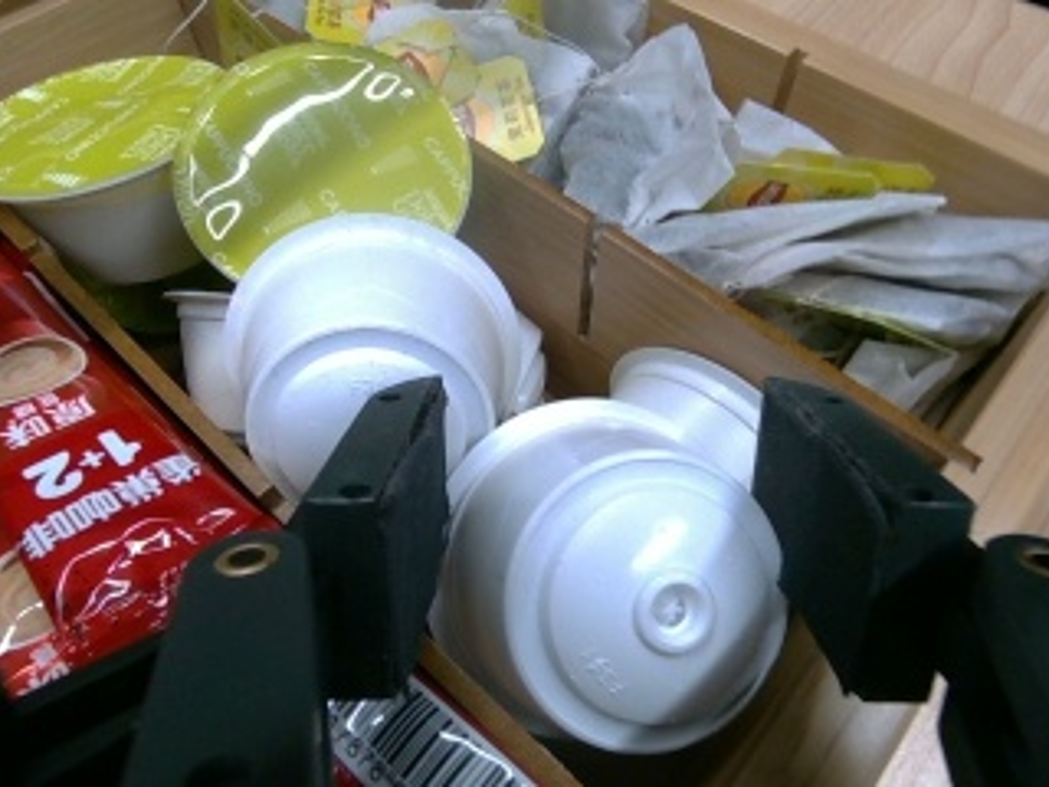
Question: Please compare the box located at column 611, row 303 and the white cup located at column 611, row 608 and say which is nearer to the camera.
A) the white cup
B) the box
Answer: A)

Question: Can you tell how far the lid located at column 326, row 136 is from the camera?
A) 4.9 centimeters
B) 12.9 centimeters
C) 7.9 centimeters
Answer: B)

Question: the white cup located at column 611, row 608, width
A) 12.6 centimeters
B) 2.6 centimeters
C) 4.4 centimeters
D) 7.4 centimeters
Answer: C)

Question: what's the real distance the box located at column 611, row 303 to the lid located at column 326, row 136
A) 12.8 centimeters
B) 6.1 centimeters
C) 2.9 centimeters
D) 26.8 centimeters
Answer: B)

